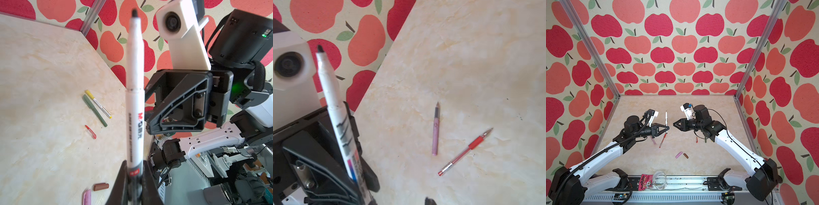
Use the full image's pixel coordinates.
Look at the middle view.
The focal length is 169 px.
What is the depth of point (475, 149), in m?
0.33
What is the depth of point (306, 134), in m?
0.15
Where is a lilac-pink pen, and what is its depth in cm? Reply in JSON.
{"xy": [436, 133], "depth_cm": 39.4}
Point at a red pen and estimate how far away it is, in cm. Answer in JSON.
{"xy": [465, 151], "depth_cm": 33.9}
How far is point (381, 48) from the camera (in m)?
0.72
